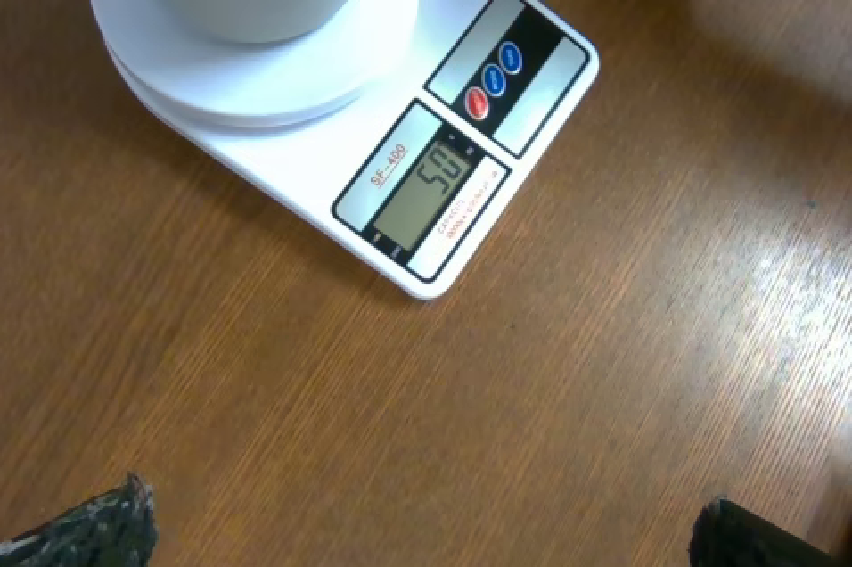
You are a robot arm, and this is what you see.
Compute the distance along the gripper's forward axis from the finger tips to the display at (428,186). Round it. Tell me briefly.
19 cm forward.
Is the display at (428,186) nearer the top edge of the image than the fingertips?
Yes.
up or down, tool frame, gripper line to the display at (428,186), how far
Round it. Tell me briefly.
About 1 cm up.
